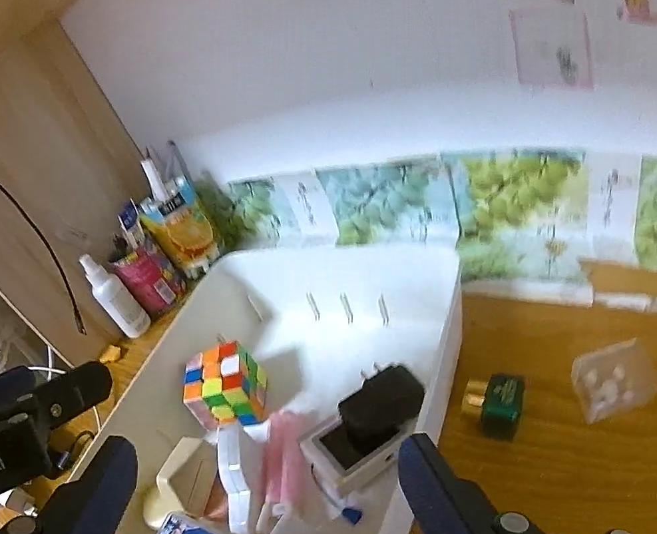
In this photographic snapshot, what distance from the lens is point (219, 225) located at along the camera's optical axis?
60.8cm

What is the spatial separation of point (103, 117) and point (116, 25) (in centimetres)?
14.2

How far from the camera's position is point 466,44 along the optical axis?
12.36 inches

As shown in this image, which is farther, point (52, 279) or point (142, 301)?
point (142, 301)

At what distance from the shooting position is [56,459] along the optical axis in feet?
1.150

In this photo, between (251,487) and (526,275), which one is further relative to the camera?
(526,275)

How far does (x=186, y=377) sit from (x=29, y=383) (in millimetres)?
162

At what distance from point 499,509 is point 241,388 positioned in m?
0.214

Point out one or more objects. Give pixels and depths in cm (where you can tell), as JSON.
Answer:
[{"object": "black charger", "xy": [380, 403], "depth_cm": 26.7}, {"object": "colour cube", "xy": [226, 394], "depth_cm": 30.8}, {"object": "white tray", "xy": [452, 319], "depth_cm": 26.5}, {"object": "green battery", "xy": [498, 403], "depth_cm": 24.6}, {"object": "clear plastic box", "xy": [611, 382]}]

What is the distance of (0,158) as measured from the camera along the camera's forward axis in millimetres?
363

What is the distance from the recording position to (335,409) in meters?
0.326

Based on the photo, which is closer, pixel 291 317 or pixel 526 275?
pixel 526 275

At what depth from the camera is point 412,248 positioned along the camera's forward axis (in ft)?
1.046

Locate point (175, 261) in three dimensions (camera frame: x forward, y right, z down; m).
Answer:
(0.538, -0.208, -0.011)

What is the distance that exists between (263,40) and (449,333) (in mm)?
336

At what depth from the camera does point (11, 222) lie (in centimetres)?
37.9

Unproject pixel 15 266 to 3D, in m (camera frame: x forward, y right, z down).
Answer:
(0.386, -0.366, -0.016)

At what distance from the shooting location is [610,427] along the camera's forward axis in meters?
0.233
